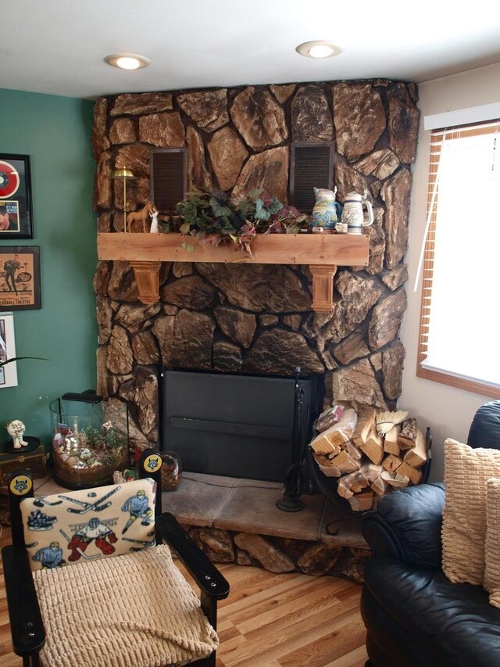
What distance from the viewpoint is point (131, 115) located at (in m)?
3.00

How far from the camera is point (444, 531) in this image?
78.9 inches

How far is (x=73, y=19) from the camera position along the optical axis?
1986 mm

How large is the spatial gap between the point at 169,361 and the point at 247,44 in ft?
5.56

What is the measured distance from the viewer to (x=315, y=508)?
9.49ft

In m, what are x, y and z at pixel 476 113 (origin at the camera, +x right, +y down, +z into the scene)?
(0.99, -0.96, 2.42)

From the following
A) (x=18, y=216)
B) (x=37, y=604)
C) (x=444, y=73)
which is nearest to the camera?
(x=37, y=604)

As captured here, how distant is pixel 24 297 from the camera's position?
3.12 meters

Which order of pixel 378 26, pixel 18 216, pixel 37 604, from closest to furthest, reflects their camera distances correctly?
pixel 37 604
pixel 378 26
pixel 18 216

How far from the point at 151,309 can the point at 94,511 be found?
1415mm

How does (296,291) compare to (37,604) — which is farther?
(296,291)

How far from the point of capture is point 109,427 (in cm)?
311

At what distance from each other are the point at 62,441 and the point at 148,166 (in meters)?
1.60

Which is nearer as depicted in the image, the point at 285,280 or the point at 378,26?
the point at 378,26

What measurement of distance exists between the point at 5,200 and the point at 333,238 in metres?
1.80

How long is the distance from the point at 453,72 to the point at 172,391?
2193 mm

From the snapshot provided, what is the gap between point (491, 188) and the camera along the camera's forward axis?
250 centimetres

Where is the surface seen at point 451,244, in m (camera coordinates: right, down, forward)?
(0.98, -0.43, 2.68)

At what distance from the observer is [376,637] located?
1964 mm

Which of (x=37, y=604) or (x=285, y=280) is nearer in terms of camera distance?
(x=37, y=604)

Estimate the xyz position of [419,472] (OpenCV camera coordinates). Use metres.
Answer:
(0.79, 0.65, 2.57)

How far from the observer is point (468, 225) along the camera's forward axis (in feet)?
8.55

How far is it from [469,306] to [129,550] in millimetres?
1864
